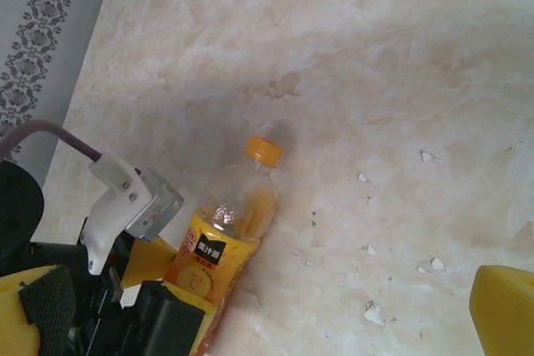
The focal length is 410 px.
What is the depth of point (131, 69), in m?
0.62
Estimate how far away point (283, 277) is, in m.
0.34
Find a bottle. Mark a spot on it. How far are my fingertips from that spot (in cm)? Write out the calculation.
Where the fingertips would meet: pixel (272, 286), depth ≈ 9.3 cm
Bottle: pixel (233, 213), depth ≈ 32.7 cm
Ahead = object depth - fingertip depth = 32.7 - 9.3 = 23.4 cm
Right of the fingertips ≈ -2.9 cm
Down from the fingertips ≈ 3.0 cm
Distance = √(ahead² + right² + down²) = √(23.4² + (-2.9)² + 3.0²) = 23.8 cm
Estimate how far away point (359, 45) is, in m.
0.35
